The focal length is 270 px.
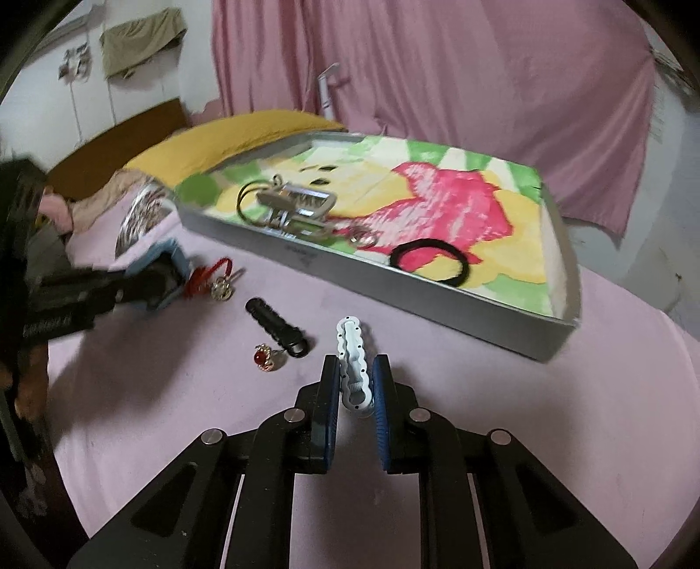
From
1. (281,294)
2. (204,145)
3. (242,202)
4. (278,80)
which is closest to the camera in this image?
(281,294)

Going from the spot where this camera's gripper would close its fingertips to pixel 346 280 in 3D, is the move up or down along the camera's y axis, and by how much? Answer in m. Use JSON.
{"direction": "up", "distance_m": 0.045}

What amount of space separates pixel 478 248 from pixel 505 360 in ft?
0.323

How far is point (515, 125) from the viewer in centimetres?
78.7

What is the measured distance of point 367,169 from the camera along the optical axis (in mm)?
308

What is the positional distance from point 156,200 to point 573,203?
1496 millimetres

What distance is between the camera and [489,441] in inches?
2.47

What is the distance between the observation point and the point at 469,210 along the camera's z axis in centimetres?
24.2

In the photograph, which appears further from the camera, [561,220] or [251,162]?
[251,162]

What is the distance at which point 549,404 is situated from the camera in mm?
112

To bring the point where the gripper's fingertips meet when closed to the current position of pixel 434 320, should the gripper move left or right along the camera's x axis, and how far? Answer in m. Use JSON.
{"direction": "right", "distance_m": 0.046}

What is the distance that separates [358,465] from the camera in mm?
104

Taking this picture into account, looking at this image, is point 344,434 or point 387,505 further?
point 344,434

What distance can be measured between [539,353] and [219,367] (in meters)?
0.185

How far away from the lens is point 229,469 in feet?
0.198

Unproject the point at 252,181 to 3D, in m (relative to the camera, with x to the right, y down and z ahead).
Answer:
(-0.124, -0.141, 0.296)

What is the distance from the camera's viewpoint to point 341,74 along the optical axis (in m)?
1.023

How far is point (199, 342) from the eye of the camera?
0.490 feet

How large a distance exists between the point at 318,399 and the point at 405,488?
0.204 ft

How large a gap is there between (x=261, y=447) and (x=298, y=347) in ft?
0.264

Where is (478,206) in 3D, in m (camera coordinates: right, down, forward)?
(0.131, -0.092, 0.247)

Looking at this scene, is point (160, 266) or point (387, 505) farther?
point (160, 266)

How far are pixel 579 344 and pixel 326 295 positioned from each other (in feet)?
0.594

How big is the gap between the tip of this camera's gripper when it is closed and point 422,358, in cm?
3.9

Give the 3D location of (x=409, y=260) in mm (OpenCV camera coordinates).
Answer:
(40, -25, 187)

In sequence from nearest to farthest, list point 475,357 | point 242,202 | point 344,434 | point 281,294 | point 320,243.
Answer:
1. point 344,434
2. point 475,357
3. point 281,294
4. point 320,243
5. point 242,202

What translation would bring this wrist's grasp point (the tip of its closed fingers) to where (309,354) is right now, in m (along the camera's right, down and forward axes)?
(-0.025, -0.004, 0.015)
